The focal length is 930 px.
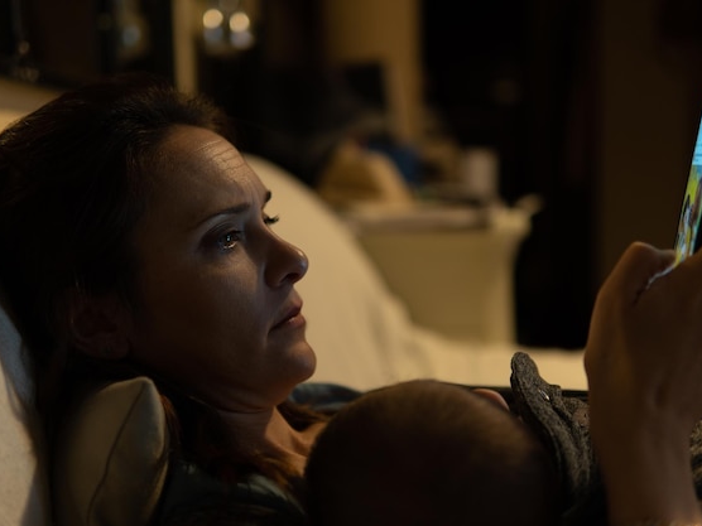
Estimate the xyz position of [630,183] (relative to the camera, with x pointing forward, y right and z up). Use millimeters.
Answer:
(4634, 1387, 395)

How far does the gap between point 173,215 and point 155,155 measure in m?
0.06

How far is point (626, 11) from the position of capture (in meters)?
4.58

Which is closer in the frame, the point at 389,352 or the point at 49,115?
the point at 49,115

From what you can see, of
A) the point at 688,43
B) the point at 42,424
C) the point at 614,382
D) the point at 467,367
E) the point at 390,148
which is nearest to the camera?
the point at 614,382

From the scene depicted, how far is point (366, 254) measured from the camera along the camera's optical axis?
2.71m

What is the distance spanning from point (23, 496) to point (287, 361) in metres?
0.26

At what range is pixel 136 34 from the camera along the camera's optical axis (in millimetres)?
2002

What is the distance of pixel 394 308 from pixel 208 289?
120 centimetres

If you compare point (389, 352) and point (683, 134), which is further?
point (683, 134)

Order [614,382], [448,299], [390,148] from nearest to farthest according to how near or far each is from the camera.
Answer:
[614,382] < [448,299] < [390,148]

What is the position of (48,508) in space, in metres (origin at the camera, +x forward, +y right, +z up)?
(0.80, -0.26, -0.21)

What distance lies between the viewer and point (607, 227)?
472cm

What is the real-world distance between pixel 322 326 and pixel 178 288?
2.09 ft

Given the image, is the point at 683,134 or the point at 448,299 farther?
the point at 683,134

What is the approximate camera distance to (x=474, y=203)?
288 cm

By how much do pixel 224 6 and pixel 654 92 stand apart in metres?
2.63

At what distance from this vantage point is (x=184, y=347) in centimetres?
88

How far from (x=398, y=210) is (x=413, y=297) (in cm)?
32

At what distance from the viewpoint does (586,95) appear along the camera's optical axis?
16.0 feet

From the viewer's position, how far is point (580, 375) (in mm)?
1440

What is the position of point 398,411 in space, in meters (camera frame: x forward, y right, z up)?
(0.67, 0.03, -0.11)

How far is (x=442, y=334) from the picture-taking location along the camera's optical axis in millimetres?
2654
